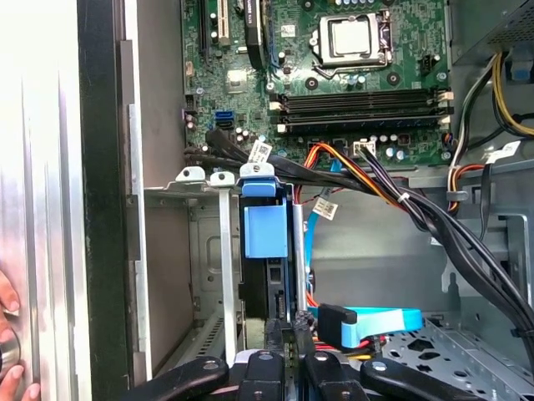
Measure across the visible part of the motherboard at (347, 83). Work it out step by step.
Actual span ≈ 24.5 cm
Opposite edges: (184, 83), (448, 83)
Span in pixels = 448 - 184 = 264 px
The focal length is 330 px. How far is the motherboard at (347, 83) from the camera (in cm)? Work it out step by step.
Distance from the camera = focal length × actual span / span in pixels = 330 × 24.5 / 264 = 30.6 cm
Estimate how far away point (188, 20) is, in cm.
31.5
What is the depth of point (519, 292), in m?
0.193
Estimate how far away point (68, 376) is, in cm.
33.4
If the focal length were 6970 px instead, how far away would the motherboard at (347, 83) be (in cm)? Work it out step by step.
Distance from the camera = focal length × actual span / span in pixels = 6970 × 24.5 / 264 = 646.8 cm
